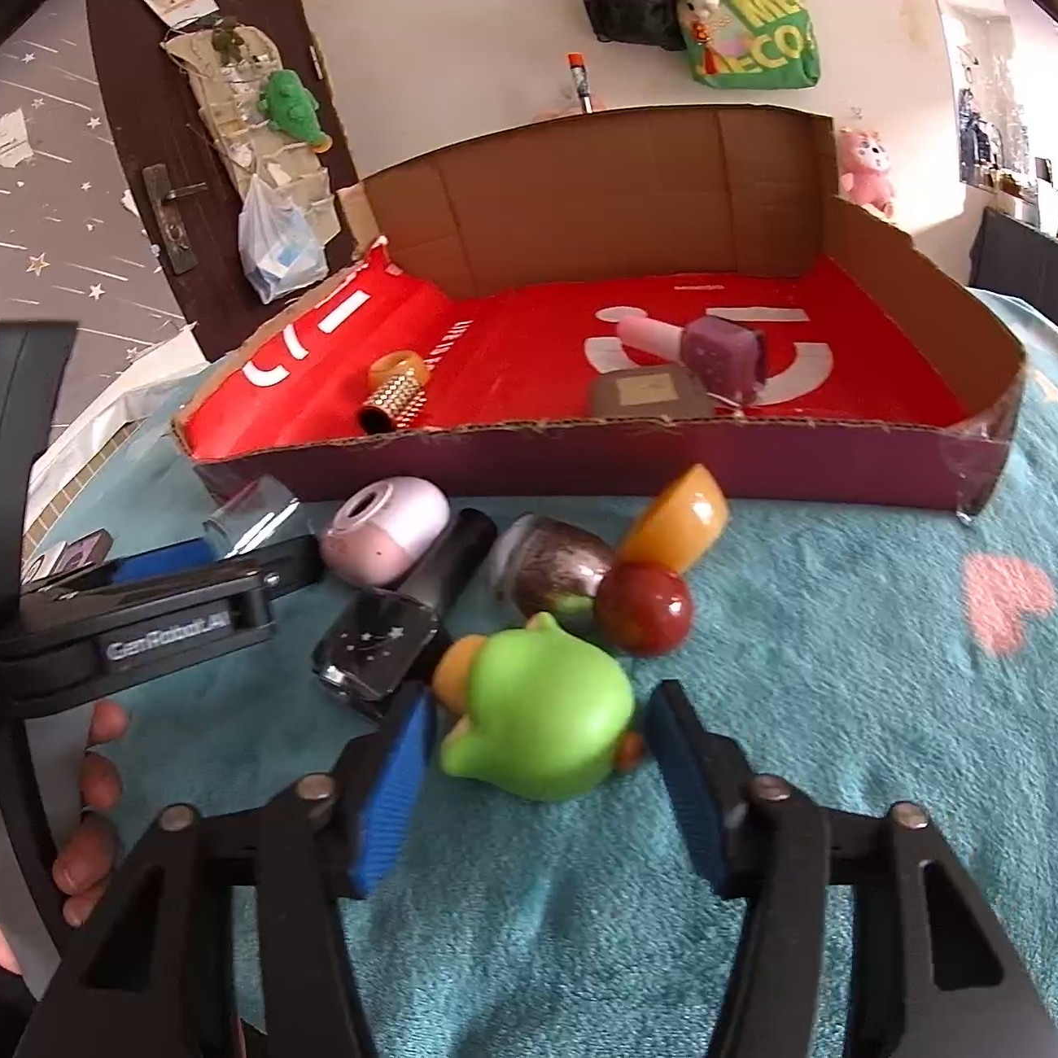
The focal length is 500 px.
How far away does the glittery jar sit from the point where this was shot? Answer in centimeters.
13.4 centimeters
will need to grip the dark red ball, how wide is it
Answer in centimeters.
2.6 centimeters
How far from the camera would you say the tray is? Answer in centimeters.
16.0 centimeters
Give me the depth of the dark red ball. Answer in centimeters.
12.3 centimeters
what's the real distance the glittery jar located at (552, 566) to the black case located at (377, 652)
Answer in centimeters.
5.5 centimeters
